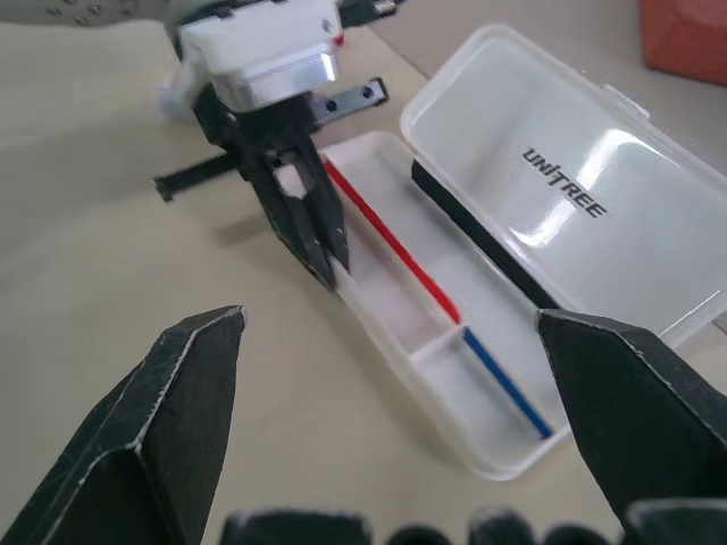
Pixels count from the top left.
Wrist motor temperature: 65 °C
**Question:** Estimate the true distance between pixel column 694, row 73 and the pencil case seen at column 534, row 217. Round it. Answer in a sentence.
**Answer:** My estimate is 25 centimeters.

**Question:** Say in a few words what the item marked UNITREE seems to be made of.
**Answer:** Translucent white plastic

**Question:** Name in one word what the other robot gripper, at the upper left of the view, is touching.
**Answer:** Box

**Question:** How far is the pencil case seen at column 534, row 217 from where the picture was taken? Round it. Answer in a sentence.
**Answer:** It's about 23 centimeters away.

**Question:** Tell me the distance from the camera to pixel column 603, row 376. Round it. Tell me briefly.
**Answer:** 8 centimeters or so.

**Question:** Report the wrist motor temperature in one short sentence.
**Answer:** The wrist motor temperature is 65 °C.

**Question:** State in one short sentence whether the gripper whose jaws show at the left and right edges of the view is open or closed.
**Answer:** The gripper is open.

